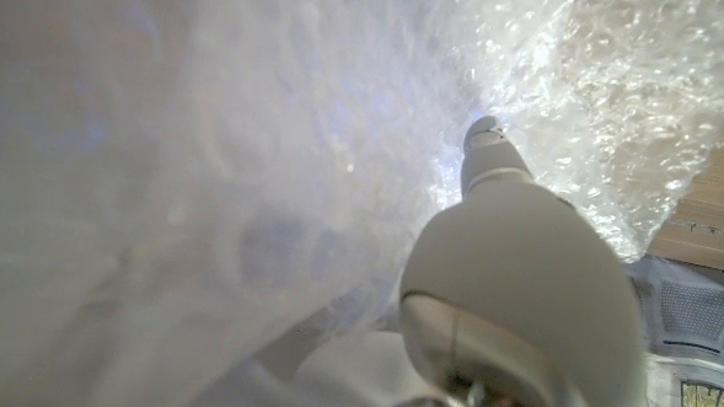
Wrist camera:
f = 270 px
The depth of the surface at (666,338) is 0.582m.
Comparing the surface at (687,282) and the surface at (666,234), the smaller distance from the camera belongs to the surface at (666,234).
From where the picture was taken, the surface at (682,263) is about 0.595m away.
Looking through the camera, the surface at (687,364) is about 0.582m away.
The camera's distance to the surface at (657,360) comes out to 0.555m.
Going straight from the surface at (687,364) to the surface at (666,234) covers 0.432m.
